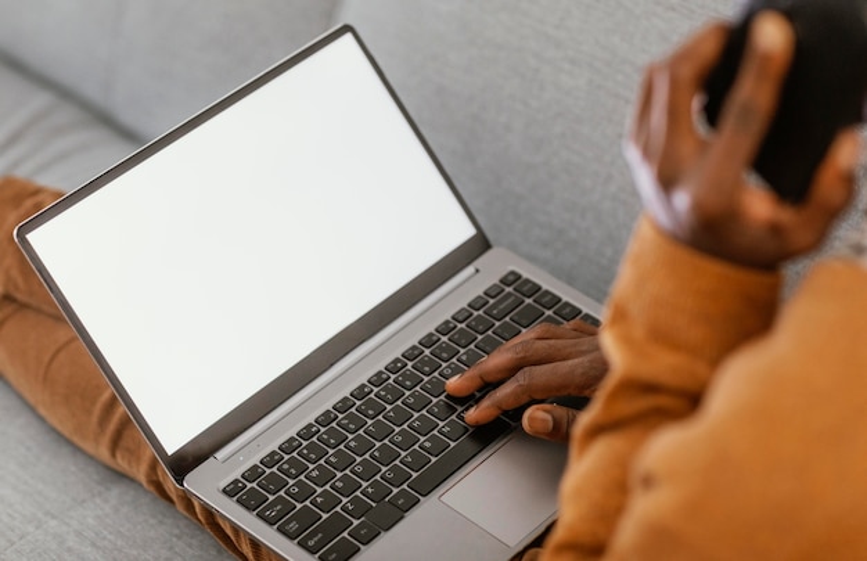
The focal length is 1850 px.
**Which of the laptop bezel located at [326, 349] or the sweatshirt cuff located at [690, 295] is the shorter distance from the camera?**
the sweatshirt cuff

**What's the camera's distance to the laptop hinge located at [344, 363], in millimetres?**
approximately 1417 millimetres

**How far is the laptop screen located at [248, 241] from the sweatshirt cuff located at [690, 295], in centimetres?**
approximately 46.2 centimetres

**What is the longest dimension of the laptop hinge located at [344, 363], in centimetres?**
approximately 24.5 centimetres

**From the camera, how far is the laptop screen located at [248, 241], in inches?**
approximately 54.9 inches

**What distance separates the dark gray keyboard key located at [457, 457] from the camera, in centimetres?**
approximately 134.4 centimetres

